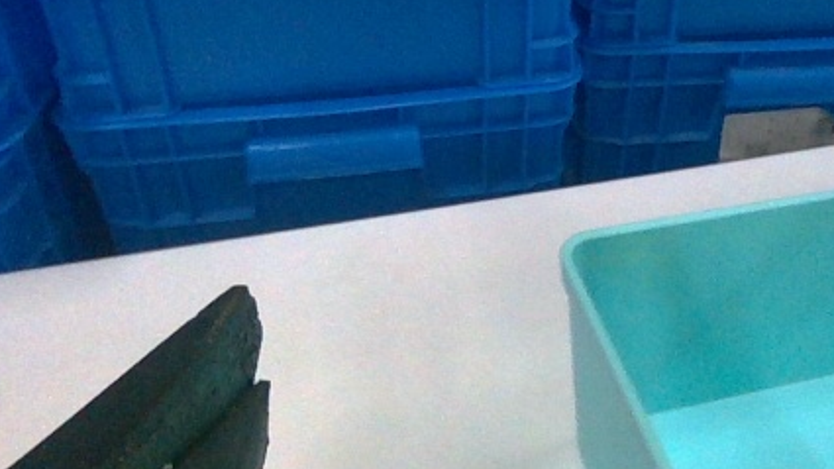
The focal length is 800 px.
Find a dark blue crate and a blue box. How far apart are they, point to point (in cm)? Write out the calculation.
Dark blue crate: at (185, 177), depth ~ 48.6 cm
Blue box: at (740, 393), depth ~ 35.2 cm
Difference across the image ~ 31.2 cm
Depth difference = 48.6 - 35.2 = 13.4 cm
Distance = sqrt(difference across the image**2 + depth difference**2) = sqrt(31.2**2 + 13.4**2) = 34.0 cm
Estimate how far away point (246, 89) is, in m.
0.47
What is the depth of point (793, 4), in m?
0.56
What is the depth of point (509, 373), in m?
0.37
